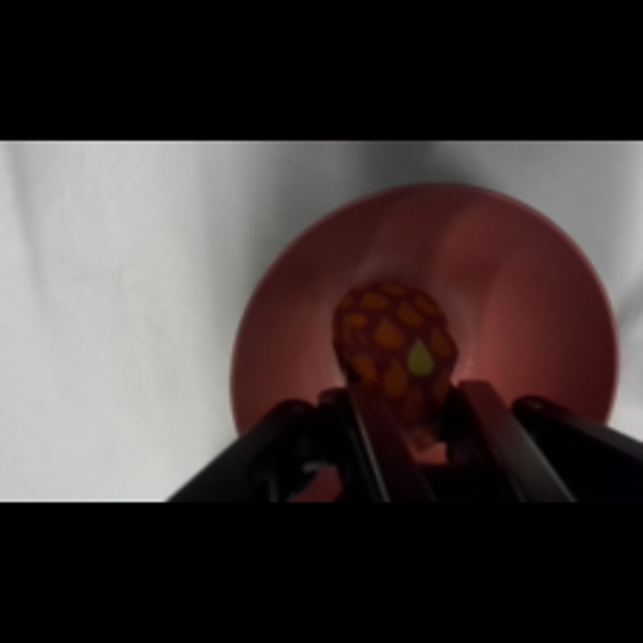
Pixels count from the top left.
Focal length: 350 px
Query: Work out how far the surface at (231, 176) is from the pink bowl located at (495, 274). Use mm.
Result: 156
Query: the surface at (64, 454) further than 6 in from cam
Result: yes
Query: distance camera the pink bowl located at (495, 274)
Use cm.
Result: 19.1
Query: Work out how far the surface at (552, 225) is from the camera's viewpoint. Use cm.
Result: 14.9
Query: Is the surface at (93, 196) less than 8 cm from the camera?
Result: no
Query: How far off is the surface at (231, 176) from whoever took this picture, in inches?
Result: 7.6
